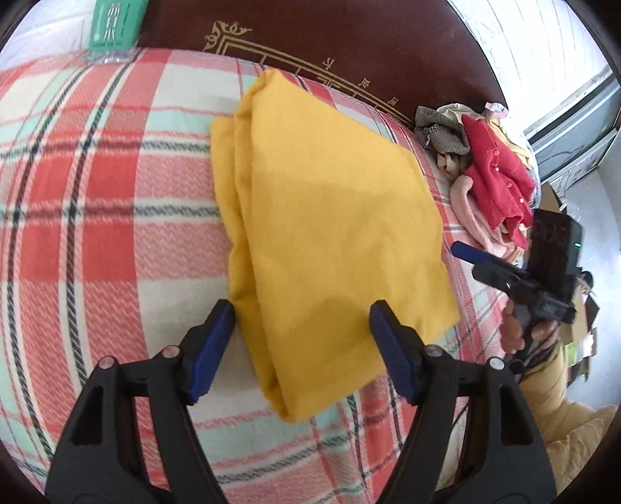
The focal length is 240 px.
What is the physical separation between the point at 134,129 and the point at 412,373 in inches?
9.06

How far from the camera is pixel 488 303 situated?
0.295m

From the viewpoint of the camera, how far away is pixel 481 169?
29.9 centimetres

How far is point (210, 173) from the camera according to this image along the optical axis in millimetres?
158

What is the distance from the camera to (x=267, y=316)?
11.8 cm

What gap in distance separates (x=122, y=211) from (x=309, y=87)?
12.02 inches

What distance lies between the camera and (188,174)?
0.490 ft

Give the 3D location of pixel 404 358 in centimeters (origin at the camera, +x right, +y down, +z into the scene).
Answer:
(3.7, 4.1, 7.4)

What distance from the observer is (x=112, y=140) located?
4.93 inches

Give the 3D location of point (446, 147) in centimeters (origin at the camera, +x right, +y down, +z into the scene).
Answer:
(25.4, -17.1, 33.5)

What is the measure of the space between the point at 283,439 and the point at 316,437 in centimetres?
2.5

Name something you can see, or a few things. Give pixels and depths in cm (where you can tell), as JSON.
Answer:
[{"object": "yellow sleeve", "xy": [563, 419]}, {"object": "plaid bed", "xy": [97, 217]}, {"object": "dark headboard", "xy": [349, 43], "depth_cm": 26.2}]

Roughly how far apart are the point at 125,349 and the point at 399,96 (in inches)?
20.47

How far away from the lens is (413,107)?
387 mm

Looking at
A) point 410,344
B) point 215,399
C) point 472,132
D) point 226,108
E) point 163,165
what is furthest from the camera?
point 472,132

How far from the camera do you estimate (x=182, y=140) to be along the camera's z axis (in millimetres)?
156

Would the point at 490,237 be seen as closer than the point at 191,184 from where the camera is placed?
No

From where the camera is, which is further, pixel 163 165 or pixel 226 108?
pixel 226 108
